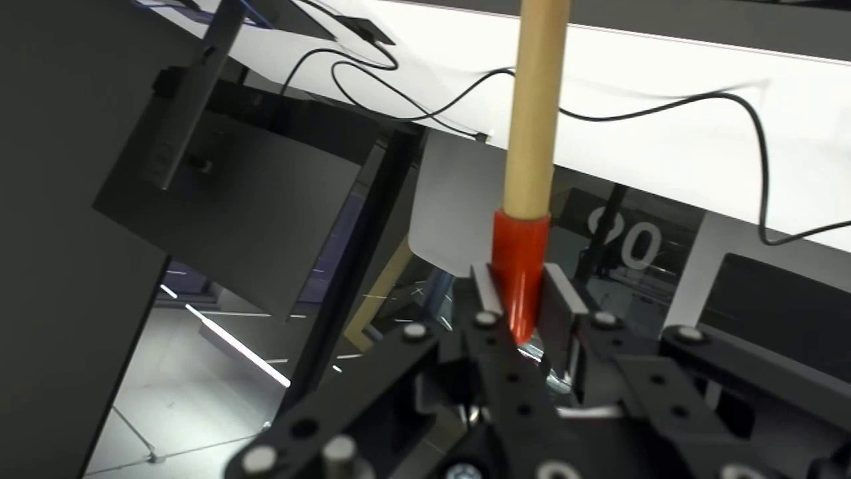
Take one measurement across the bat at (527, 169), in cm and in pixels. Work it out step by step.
True size ~ 1.5 cm
Opposite edges: (505, 167), (552, 173)
Size in the image = sqrt((552 - 505)**2 + (173 - 167)**2) = 47 px
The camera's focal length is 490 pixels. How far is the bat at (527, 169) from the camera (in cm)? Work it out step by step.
Depth = focal length * true size / size in the image = 490 * 1.5 / 47 = 15.6 cm
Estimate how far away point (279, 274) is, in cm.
81.6
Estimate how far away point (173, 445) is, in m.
3.901
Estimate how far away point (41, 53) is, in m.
1.316
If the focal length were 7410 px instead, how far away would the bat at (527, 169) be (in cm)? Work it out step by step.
Depth = focal length * true size / size in the image = 7410 * 1.5 / 47 = 236.5 cm
